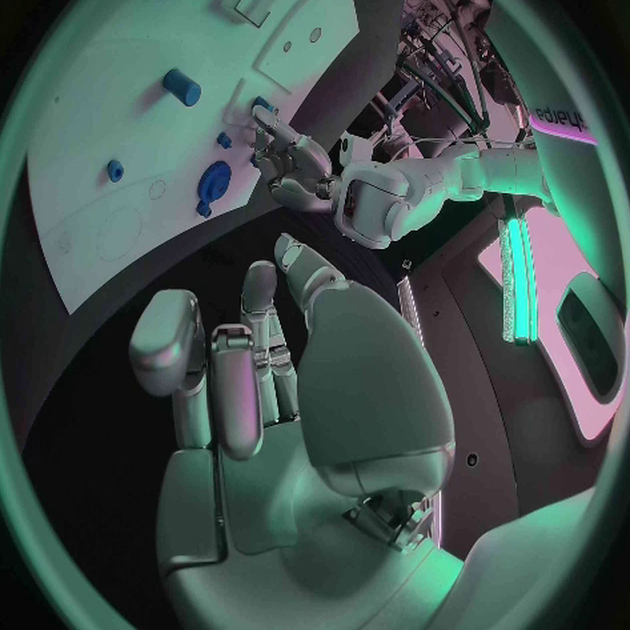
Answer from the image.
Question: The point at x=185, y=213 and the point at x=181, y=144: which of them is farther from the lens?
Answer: the point at x=185, y=213

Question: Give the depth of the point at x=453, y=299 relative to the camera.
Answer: 172.1 centimetres

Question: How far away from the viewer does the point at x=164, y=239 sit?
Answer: 20.7 centimetres

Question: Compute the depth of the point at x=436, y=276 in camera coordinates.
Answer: 215.0 centimetres

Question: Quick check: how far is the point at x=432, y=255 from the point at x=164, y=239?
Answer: 316.4 centimetres

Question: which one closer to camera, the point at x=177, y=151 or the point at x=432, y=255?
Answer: the point at x=177, y=151

